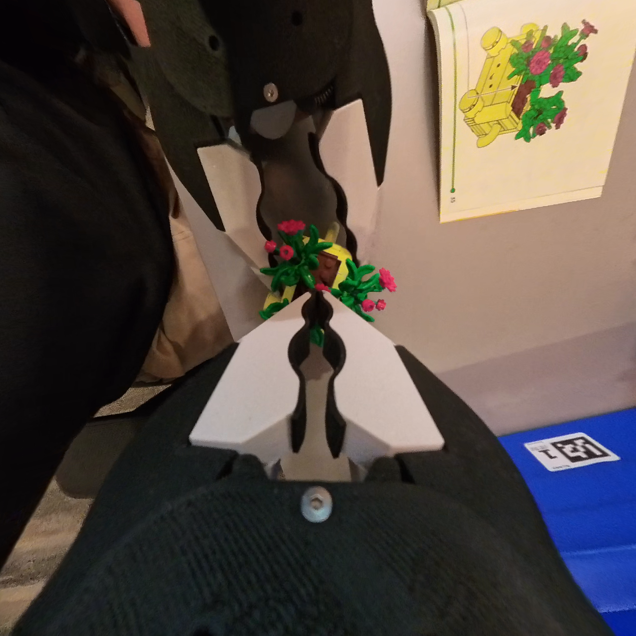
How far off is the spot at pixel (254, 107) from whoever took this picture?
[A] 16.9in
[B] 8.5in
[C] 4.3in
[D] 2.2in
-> C
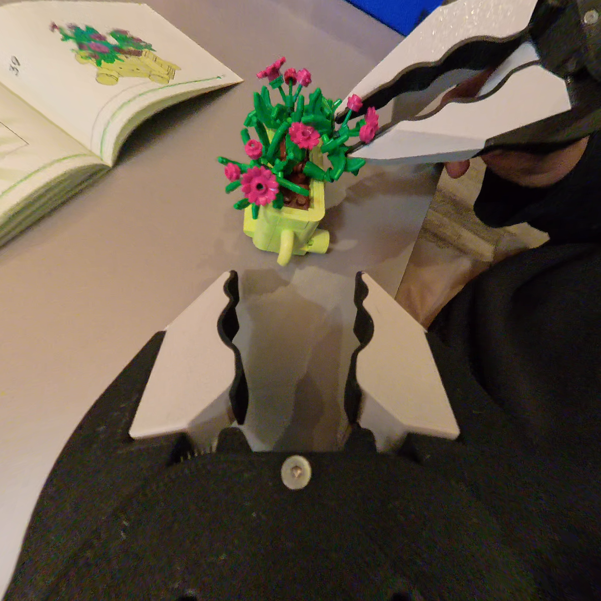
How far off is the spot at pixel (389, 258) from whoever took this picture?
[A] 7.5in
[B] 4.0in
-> A
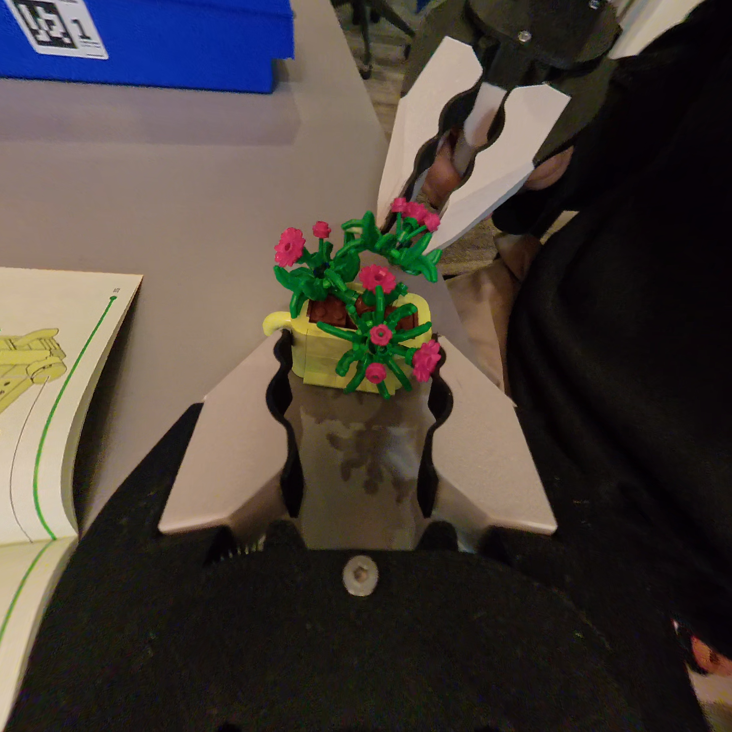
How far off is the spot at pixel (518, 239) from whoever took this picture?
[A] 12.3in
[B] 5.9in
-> A
